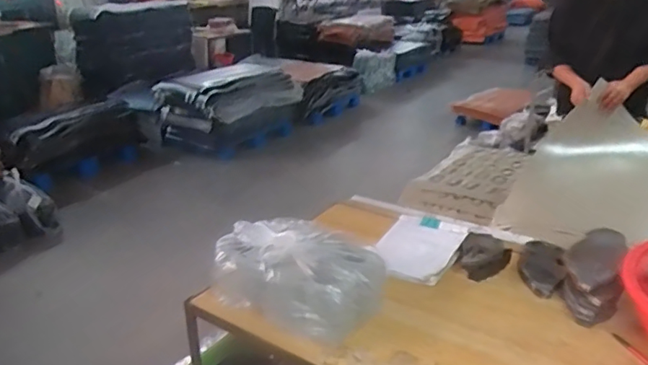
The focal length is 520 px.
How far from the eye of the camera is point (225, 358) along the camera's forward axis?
53.83 inches

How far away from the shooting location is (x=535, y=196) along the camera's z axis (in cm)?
190.9

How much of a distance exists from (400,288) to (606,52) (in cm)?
166.5

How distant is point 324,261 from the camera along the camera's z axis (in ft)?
3.699

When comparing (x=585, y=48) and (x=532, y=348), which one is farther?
(x=585, y=48)

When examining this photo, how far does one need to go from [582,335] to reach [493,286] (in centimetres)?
21.3

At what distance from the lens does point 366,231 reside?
62.58 inches

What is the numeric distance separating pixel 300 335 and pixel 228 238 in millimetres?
284

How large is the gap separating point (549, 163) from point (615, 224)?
39.4 cm

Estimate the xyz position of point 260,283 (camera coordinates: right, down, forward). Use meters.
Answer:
(-0.135, 0.212, 1.098)

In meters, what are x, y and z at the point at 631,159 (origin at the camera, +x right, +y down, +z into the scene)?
(1.239, -0.095, 2.101)

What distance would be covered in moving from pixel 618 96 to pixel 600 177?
1.433 ft

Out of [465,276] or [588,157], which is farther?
[588,157]

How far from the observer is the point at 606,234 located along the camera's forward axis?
47.12 inches

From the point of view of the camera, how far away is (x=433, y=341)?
1057 millimetres

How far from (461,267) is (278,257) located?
0.451 meters

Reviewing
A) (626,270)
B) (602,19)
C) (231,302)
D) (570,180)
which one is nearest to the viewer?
(626,270)

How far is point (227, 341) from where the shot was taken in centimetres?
135.5

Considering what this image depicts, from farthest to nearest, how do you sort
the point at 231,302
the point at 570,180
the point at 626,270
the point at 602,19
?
the point at 602,19, the point at 570,180, the point at 231,302, the point at 626,270

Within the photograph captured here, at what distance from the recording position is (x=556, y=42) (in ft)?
7.515

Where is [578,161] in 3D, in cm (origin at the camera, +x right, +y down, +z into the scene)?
(102.4, -8.3, 209.5)

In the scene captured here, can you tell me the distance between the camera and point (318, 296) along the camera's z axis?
1.066m
